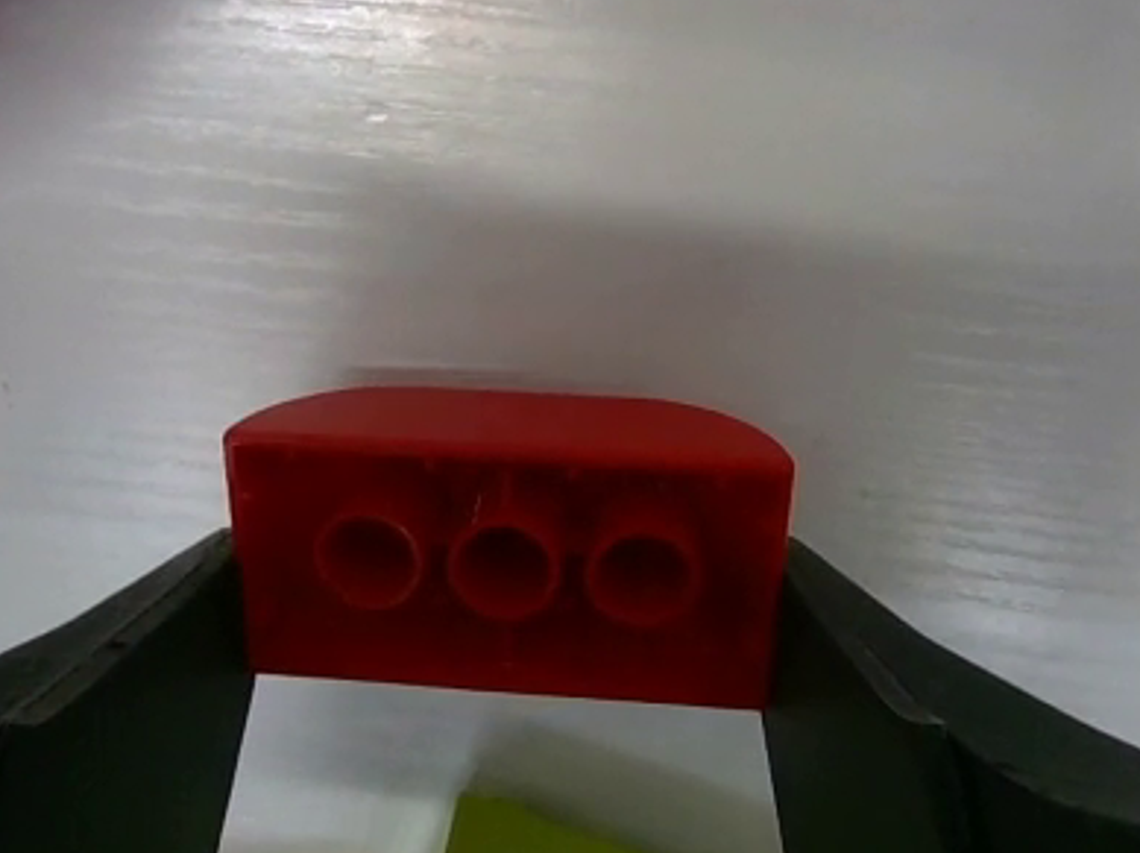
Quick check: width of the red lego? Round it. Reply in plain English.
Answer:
My estimate is 3 cm.
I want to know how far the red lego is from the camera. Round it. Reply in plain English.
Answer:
It's roughly 13 cm from the lens.
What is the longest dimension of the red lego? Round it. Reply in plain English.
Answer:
Looks like 6 cm.
